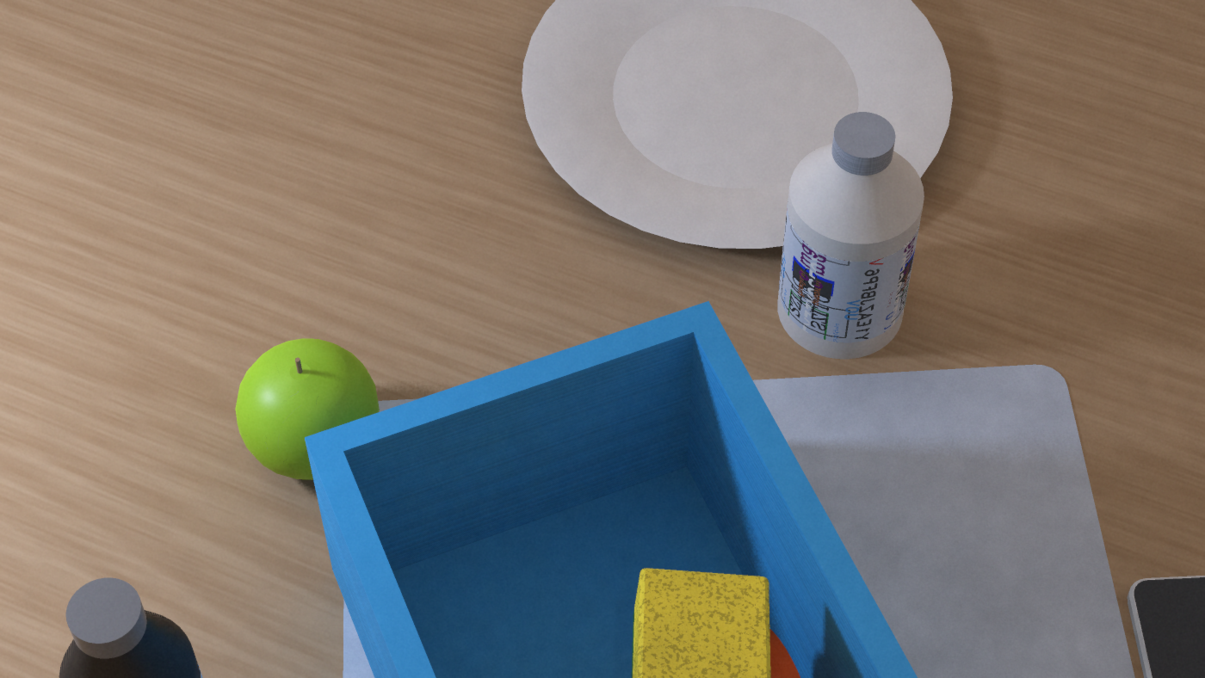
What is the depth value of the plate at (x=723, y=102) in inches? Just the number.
49.1
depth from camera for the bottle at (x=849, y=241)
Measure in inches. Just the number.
42.0
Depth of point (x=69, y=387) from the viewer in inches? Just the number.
44.8
